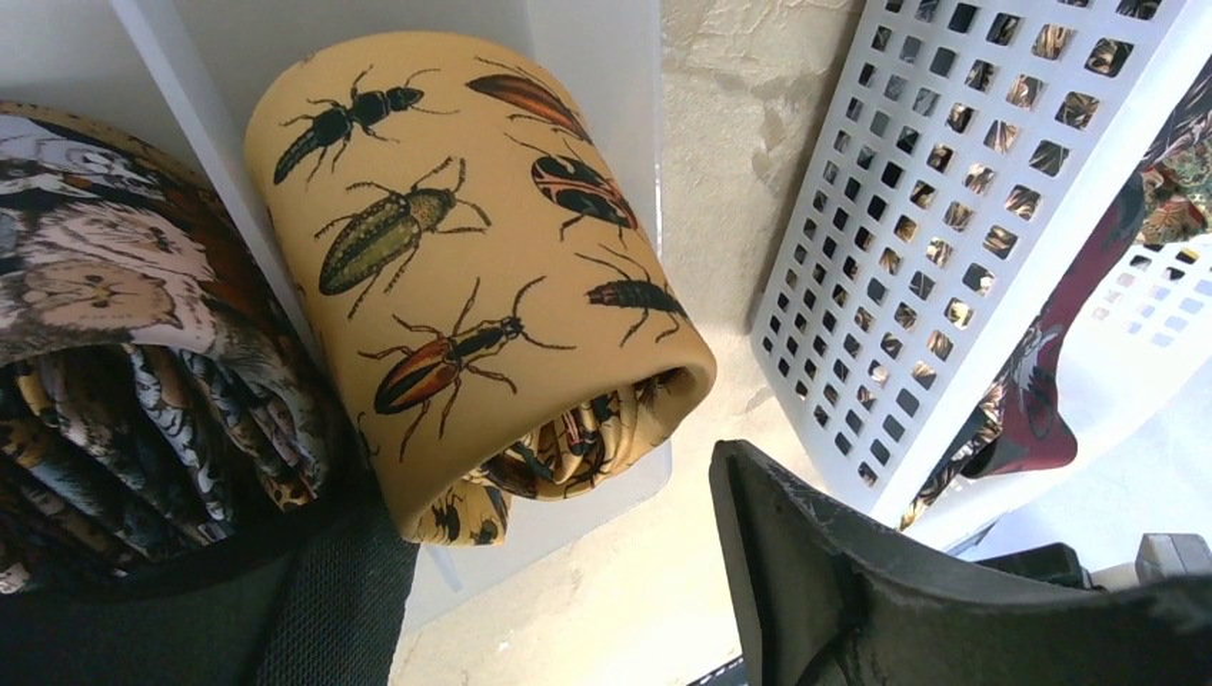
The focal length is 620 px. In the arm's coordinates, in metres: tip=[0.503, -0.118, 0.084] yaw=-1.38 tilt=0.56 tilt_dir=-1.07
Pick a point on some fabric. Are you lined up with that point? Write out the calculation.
Fabric: pixel (519, 356)
Where the gripper would land: (482, 317)
Offset right in the image ≈ -0.022 m (as if seen from straight overhead; perspective puts the point's pixel right of the landing spot)
Offset up in the image ≈ 0.056 m (as if seen from straight overhead; perspective puts the point's pixel below the landing spot)
Image right, in the arm's axes = (cos(yaw), sin(yaw)) = (cos(-1.38), sin(-1.38)) = (0.190, -0.982)
Image up, in the arm's axes = (-sin(yaw), cos(yaw)) = (0.982, 0.190)
Move = offset right × image right + offset up × image up = -0.022 × (0.190, -0.982) + 0.056 × (0.982, 0.190) = (0.051, 0.032) m
Goal = tip + move = (0.503, -0.118) + (0.051, 0.032) = (0.554, -0.086) m
Distance to move = √(0.051² + 0.032²) = 0.060 m
Lined up (within 0.02 m)? 0.060 ≥ 0.02, so no
